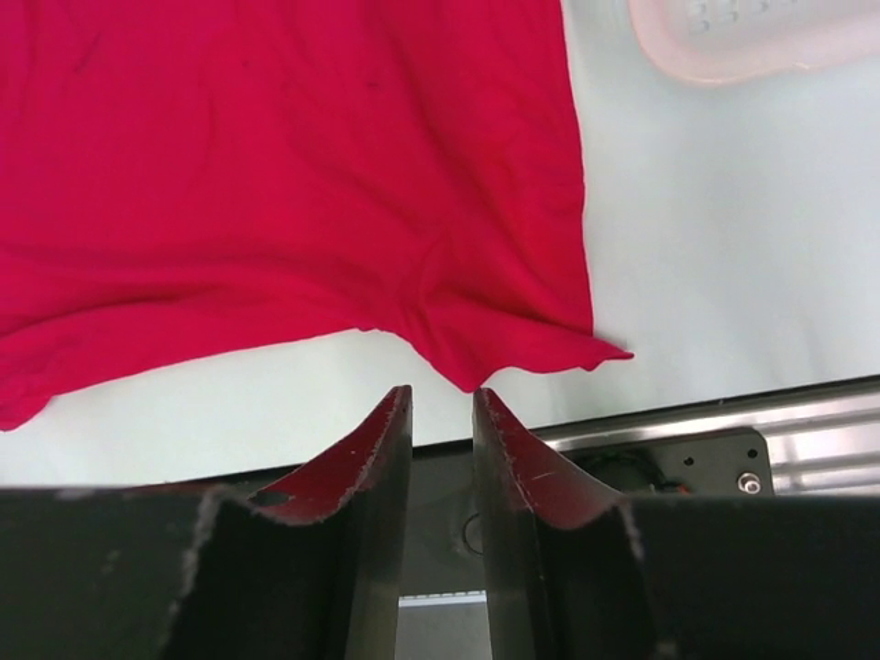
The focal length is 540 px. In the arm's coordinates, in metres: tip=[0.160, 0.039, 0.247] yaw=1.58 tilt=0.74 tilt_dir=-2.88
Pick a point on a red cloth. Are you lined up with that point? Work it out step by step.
Red cloth: pixel (234, 175)
Where the gripper would land, going straight down: (522, 299)
Offset right in the image ≈ -0.213 m
Offset up in the image ≈ 0.090 m
Image right, in the arm's axes = (cos(yaw), sin(yaw)) = (cos(1.58), sin(1.58)) = (-0.009, 1.000)
Image up, in the arm's axes = (-sin(yaw), cos(yaw)) = (-1.000, -0.009)
Move = offset right × image right + offset up × image up = -0.213 × (-0.009, 1.000) + 0.090 × (-1.000, -0.009) = (-0.088, -0.214) m
Target = tip + move = (0.160, 0.039) + (-0.088, -0.214) = (0.072, -0.175) m
Length of the move = √((-0.088)² + (-0.214)²) = 0.231 m
Lined up (within 0.02 m)? 0.231 ≥ 0.02, so no
